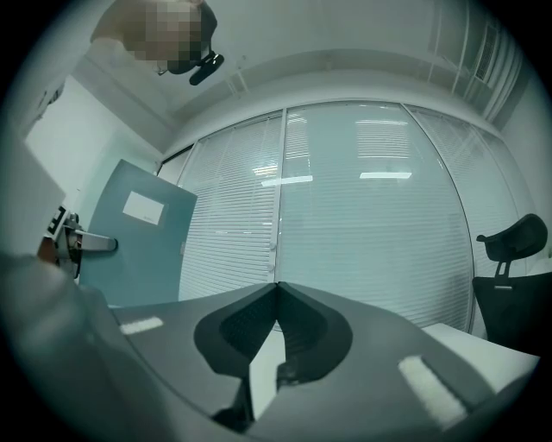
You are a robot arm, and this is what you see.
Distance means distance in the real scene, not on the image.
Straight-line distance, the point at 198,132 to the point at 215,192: 1225 millimetres.
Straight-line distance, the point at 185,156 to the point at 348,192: 1834 millimetres.
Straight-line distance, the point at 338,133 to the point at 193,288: 1327 millimetres.
